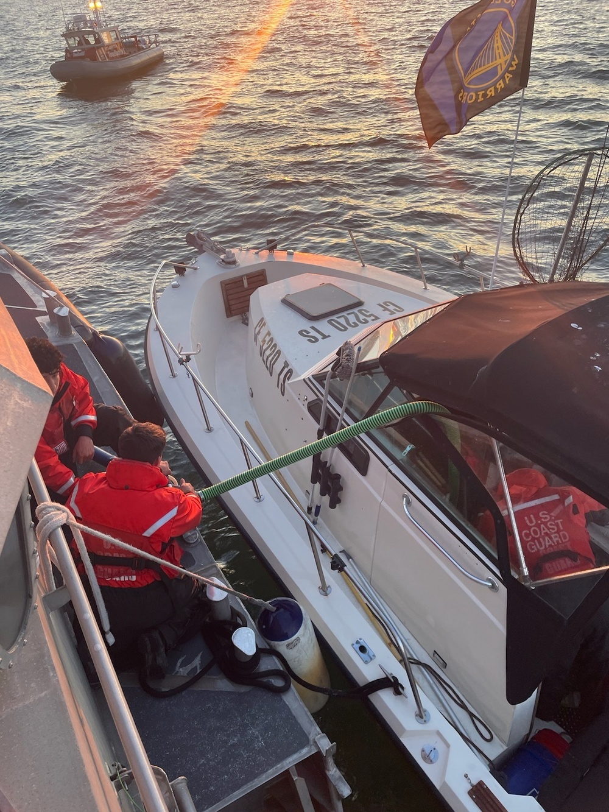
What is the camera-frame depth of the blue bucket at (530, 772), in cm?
302.7
